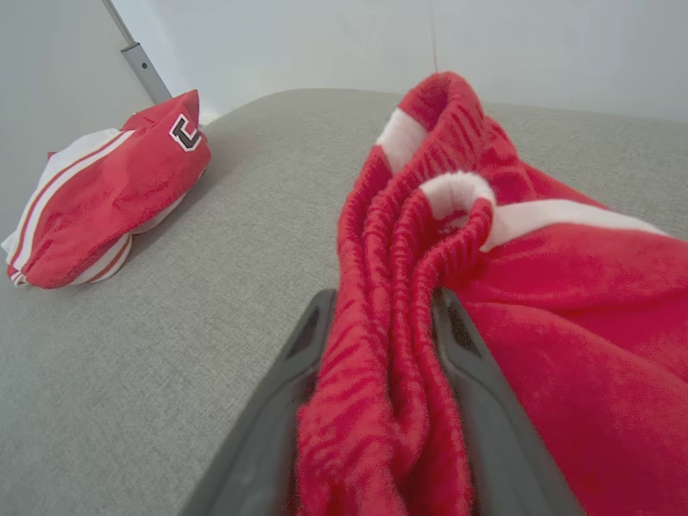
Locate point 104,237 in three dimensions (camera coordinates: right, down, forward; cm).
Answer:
(-15.2, -1.2, 28.1)

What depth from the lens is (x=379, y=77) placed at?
590 mm

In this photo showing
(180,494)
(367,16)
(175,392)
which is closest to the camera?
(180,494)

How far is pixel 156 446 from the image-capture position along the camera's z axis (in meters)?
0.180

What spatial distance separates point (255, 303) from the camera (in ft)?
0.710

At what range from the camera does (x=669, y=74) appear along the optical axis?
0.338 m

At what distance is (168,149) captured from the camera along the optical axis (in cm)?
31.4

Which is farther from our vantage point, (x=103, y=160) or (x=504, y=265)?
(x=103, y=160)

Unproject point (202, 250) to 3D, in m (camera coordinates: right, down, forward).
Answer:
(-0.089, -0.004, 0.272)

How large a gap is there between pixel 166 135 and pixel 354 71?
383mm

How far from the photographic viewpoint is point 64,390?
0.764 ft

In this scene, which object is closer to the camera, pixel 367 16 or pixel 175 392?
pixel 175 392

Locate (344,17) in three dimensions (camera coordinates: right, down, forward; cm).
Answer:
(0.2, -32.4, 57.6)

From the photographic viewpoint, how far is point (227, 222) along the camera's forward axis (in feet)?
0.945

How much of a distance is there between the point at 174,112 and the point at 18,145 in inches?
29.08

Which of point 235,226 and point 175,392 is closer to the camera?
point 175,392

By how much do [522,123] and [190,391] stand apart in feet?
0.884

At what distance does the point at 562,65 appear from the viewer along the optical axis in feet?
1.324

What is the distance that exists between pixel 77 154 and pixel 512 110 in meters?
0.343

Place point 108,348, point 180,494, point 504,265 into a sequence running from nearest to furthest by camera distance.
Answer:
point 504,265 < point 180,494 < point 108,348

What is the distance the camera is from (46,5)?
863 mm

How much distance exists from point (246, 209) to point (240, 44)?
610mm

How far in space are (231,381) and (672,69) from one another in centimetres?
43.7
